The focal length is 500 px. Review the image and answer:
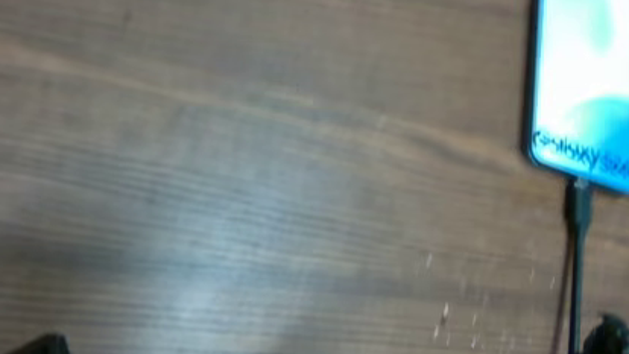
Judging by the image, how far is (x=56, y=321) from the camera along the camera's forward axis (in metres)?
0.16

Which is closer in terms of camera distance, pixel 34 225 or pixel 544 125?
pixel 34 225

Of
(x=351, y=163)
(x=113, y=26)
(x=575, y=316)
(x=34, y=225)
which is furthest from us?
(x=575, y=316)

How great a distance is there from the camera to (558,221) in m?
0.25

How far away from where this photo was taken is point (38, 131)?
0.563 feet

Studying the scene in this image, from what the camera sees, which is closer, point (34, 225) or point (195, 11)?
point (34, 225)

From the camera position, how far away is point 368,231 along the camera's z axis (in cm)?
21.0

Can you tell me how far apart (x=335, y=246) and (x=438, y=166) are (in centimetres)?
6.6

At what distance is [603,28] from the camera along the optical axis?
28.4 cm

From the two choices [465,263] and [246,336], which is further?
[465,263]

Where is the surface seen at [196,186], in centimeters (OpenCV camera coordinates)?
(-4.5, 0.4, 18.8)

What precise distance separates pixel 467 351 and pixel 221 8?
0.18 meters

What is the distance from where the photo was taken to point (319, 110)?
21.4 cm

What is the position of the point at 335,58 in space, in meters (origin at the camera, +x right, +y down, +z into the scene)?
(0.009, -0.053, 0.222)

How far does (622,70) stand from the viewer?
0.28m

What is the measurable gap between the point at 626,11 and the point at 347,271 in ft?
0.79

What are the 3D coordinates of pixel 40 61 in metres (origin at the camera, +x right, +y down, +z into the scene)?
(-0.099, -0.041, 0.177)

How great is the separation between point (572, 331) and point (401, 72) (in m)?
0.15

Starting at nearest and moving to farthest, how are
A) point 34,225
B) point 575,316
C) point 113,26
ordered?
point 34,225 < point 113,26 < point 575,316

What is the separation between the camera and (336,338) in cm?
19.4

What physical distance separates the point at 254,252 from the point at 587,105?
0.20 metres

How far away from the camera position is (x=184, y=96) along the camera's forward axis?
0.635 feet
